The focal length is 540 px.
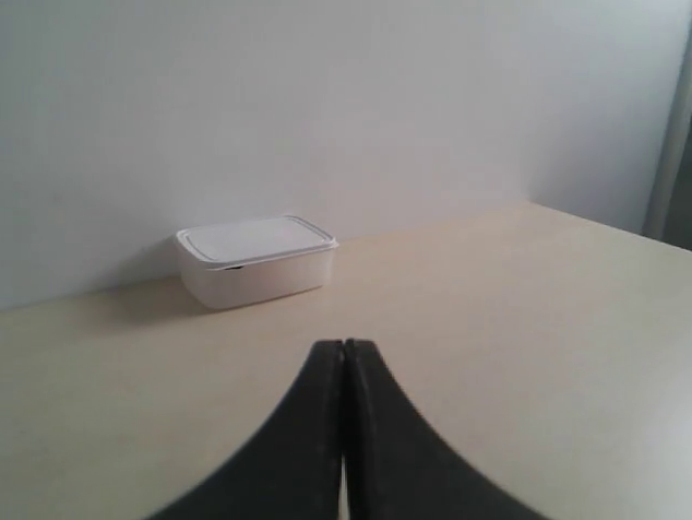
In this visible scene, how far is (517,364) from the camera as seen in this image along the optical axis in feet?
1.819

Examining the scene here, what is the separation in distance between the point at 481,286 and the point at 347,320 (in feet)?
0.683

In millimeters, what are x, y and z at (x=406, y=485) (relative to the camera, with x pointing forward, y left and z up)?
(67, -7, -27)

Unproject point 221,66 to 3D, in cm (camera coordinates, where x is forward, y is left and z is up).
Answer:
(63.9, 15.0, 23.3)

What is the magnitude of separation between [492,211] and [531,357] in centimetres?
52.2

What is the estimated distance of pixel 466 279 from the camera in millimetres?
746

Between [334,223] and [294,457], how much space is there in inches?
30.11

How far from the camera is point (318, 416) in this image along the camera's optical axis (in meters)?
0.085

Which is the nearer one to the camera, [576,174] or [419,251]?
[419,251]

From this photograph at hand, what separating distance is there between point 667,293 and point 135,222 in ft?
2.288

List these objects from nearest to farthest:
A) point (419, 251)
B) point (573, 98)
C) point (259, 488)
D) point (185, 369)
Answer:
point (259, 488) → point (185, 369) → point (419, 251) → point (573, 98)

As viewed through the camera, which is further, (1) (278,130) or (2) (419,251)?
(2) (419,251)

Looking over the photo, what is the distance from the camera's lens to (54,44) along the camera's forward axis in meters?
0.539

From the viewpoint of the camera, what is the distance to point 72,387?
491 mm

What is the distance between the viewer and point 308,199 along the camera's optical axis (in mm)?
788

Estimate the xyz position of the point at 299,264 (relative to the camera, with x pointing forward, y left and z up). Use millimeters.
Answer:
(659, 57, -6)

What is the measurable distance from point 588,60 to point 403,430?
43.74 inches

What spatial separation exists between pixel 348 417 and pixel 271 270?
54.8 centimetres

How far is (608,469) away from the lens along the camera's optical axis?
42.6 cm

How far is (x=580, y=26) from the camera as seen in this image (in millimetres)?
962

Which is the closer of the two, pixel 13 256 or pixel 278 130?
pixel 13 256

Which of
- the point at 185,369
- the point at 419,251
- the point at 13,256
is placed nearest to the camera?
the point at 185,369

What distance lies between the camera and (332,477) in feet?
0.230
